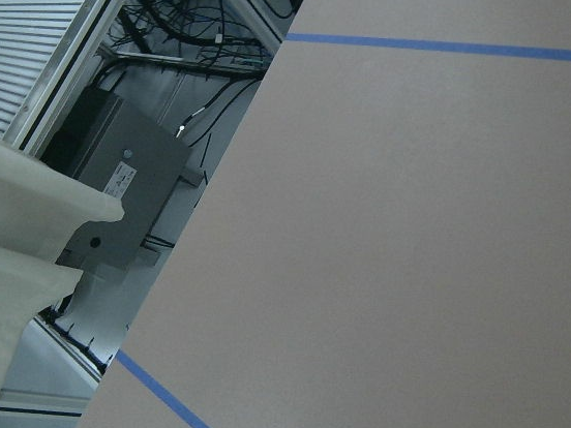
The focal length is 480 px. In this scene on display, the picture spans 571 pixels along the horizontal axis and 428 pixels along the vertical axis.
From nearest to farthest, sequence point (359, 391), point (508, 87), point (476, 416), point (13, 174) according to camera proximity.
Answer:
point (476, 416) → point (359, 391) → point (508, 87) → point (13, 174)

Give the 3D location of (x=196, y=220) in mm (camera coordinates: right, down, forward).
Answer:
(-98, 7, 521)

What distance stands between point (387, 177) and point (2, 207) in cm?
78.2

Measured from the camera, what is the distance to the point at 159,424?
1.448 feet

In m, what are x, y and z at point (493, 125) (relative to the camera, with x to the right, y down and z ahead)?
(0.167, -0.071, 0.390)

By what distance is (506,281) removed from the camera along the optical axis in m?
0.341

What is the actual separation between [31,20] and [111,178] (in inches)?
17.36

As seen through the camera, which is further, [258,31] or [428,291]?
[258,31]

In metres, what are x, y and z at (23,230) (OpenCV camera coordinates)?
(-0.523, 0.032, 0.941)

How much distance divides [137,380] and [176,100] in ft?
4.854

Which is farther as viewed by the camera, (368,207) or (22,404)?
(22,404)

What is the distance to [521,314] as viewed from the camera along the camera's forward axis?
328mm

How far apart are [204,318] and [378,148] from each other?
0.760 feet

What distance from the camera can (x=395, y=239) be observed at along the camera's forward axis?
0.396 meters

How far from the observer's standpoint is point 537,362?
12.33 inches

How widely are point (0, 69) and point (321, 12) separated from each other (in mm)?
826

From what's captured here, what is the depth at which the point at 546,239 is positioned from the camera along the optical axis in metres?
0.338

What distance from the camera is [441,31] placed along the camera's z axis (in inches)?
17.75

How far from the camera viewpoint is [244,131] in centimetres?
53.8

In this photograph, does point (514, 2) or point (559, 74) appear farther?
point (514, 2)

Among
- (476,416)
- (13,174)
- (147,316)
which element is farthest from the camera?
(13,174)

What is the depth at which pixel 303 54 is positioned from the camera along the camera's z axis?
53.5 centimetres

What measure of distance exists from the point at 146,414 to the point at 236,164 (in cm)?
26.7
